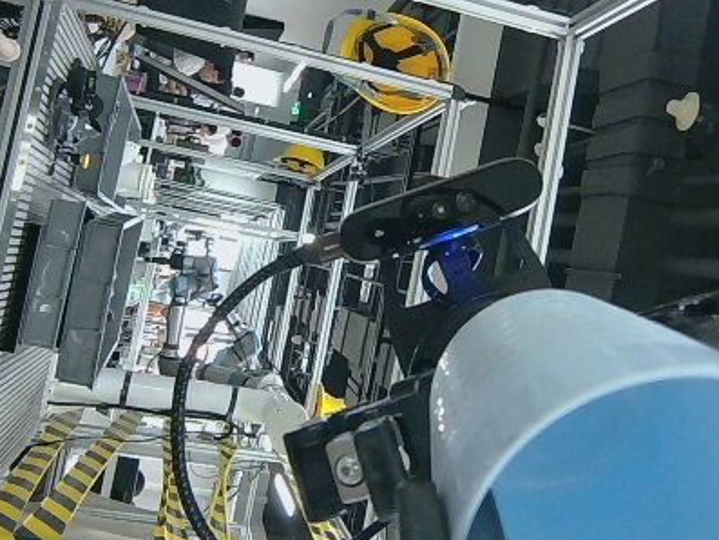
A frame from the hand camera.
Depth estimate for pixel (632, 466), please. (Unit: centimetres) 20.4
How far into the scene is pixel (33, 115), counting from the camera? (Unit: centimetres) 179.1
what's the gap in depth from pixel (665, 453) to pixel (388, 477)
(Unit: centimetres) 4.9
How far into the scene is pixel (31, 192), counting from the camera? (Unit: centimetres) 191.1
